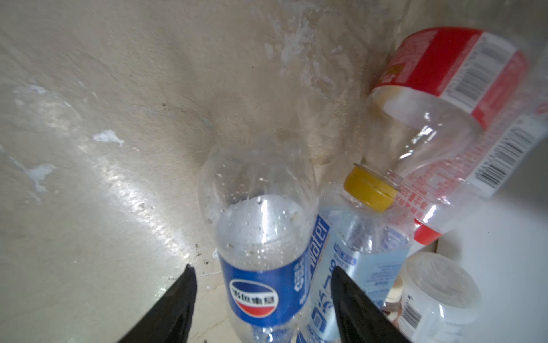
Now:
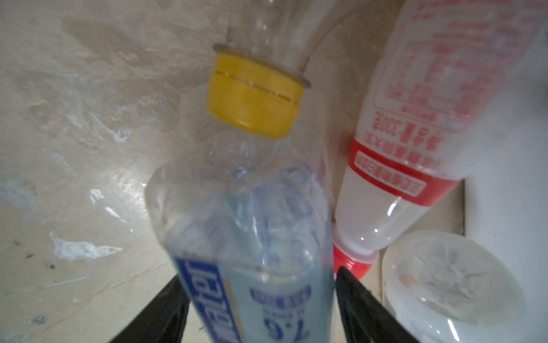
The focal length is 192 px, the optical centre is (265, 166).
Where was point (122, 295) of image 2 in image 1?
hidden
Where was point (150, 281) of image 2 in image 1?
hidden
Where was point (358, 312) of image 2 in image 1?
on the gripper
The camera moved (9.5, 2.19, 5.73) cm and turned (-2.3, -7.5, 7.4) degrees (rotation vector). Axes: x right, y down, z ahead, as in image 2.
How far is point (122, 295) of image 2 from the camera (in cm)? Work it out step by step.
Match in image 1: hidden, so can't triangulate
Estimated depth ≈ 11.6 cm
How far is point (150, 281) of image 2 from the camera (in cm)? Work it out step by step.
Match in image 1: hidden, so can't triangulate
Estimated depth ≈ 11.7 cm
